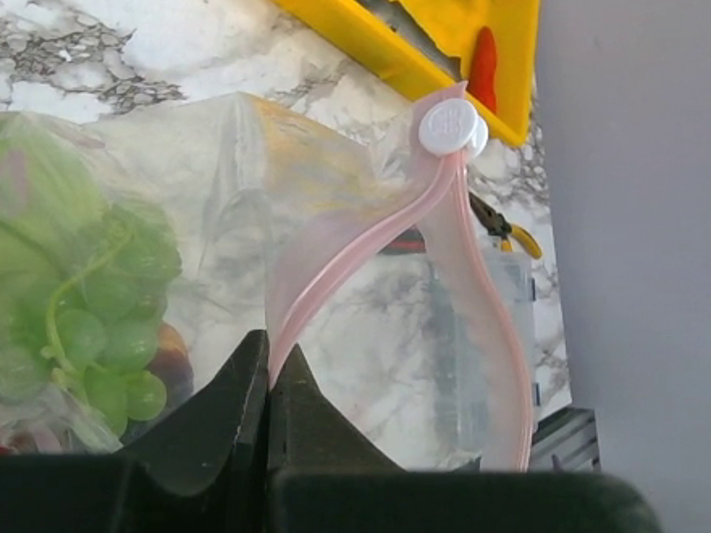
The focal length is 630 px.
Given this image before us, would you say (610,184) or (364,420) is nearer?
(364,420)

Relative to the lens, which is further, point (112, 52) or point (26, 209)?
point (112, 52)

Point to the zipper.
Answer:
[495, 317]

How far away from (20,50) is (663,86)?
0.72 meters

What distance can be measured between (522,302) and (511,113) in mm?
210

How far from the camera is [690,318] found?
2.649ft

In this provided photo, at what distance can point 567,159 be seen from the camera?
0.88 m

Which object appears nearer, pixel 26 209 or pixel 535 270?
pixel 26 209

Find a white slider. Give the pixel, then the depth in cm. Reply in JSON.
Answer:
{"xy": [450, 126], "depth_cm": 15.8}

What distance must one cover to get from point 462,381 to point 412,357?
0.290ft

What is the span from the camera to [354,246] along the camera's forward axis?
0.14 metres

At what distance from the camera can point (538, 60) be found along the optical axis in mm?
895

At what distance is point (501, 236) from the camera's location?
75.9 centimetres

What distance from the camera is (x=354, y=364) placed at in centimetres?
57.8

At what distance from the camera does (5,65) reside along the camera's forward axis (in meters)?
0.37

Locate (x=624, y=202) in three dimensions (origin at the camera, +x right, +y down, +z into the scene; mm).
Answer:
(342, -81, 842)

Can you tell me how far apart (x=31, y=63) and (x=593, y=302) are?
74.8 cm

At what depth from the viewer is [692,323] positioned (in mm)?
807

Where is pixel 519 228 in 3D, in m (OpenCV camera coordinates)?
(0.196, -0.045, 0.783)
